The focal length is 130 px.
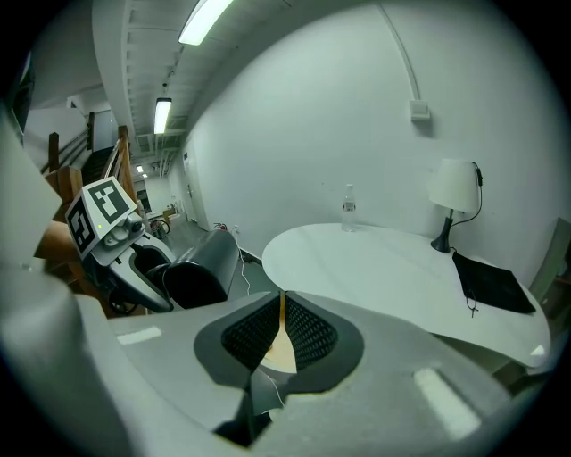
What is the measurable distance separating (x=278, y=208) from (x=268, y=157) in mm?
426

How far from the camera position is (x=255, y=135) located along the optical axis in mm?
1024

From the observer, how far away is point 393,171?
518mm

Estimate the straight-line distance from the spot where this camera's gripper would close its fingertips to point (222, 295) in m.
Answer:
0.06

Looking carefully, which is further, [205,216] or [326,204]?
[205,216]

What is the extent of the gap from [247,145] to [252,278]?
4.510 ft

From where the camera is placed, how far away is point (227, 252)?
0.17 meters

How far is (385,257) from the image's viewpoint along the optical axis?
1.372 ft

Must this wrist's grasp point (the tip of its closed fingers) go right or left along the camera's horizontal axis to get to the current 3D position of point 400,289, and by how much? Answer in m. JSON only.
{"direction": "right", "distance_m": 0.322}

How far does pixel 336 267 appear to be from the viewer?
414 mm

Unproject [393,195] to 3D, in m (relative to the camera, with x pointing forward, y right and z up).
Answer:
(0.554, 0.544, 0.152)

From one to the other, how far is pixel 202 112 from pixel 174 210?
171.67 inches

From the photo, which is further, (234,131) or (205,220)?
(205,220)

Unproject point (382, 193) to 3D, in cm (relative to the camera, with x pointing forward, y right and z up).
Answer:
(58.9, 49.9, 16.9)

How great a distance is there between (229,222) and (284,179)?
1219 mm

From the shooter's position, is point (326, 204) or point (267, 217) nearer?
point (326, 204)

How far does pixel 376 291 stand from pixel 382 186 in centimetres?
53.1

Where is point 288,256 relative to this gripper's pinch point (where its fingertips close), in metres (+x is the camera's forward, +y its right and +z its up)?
(0.398, 0.025, -0.060)

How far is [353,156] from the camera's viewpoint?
623 millimetres

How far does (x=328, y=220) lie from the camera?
85.3cm

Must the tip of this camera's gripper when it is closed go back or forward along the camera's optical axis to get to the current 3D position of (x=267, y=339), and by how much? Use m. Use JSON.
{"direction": "back", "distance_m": 0.026}

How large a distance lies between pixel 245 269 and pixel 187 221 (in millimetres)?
3886

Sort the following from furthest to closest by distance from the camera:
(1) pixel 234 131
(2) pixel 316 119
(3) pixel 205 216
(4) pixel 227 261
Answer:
(3) pixel 205 216
(1) pixel 234 131
(2) pixel 316 119
(4) pixel 227 261

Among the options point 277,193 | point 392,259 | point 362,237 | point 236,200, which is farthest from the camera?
point 236,200

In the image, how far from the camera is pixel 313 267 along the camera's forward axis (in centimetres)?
42.9

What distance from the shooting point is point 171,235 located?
311.3 centimetres

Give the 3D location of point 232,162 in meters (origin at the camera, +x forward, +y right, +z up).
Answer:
(1.373, -0.570, 0.719)
